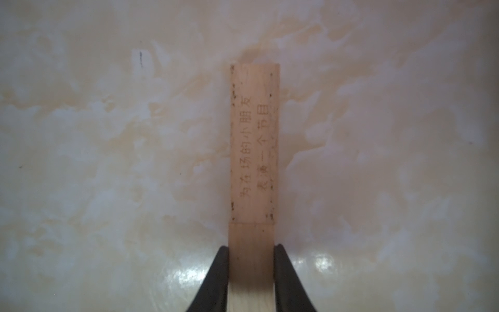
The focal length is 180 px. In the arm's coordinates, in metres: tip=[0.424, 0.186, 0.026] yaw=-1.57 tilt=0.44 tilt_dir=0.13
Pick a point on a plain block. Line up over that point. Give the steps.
Plain block: pixel (251, 233)
Going straight down, the gripper lands at: (248, 256)
Gap right in the image: about 0.002 m
Gap up in the image: about 0.014 m
Image right, in the arm's axes = (cos(yaw), sin(yaw)) = (cos(-1.57), sin(-1.57)) = (0.001, -1.000)
Image up, in the arm's axes = (-sin(yaw), cos(yaw)) = (1.000, 0.001)
Move = gap right * image right + gap up * image up = 0.002 * (0.001, -1.000) + 0.014 * (1.000, 0.001) = (0.014, -0.002) m
Goal = tip + move = (0.424, 0.186) + (0.014, -0.002) = (0.438, 0.184) m
Distance to move = sqrt(0.014^2 + (-0.002)^2) = 0.014 m
Already lined up (within 0.02 m)? 0.014 < 0.02, so yes
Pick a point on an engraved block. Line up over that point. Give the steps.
Engraved block: pixel (253, 140)
Going straight down, the gripper lands at: (248, 256)
Gap right in the image: about 0.003 m
Gap up in the image: about 0.058 m
Image right, in the arm's axes = (cos(yaw), sin(yaw)) = (cos(-1.57), sin(-1.57)) = (0.001, -1.000)
Image up, in the arm's axes = (-sin(yaw), cos(yaw)) = (1.000, 0.001)
Move = gap right * image right + gap up * image up = 0.003 * (0.001, -1.000) + 0.058 * (1.000, 0.001) = (0.058, -0.003) m
Goal = tip + move = (0.424, 0.186) + (0.058, -0.003) = (0.482, 0.183) m
Distance to move = sqrt(0.058^2 + (-0.003)^2) = 0.058 m
Already lined up (within 0.02 m)? 0.058 >= 0.02, so no
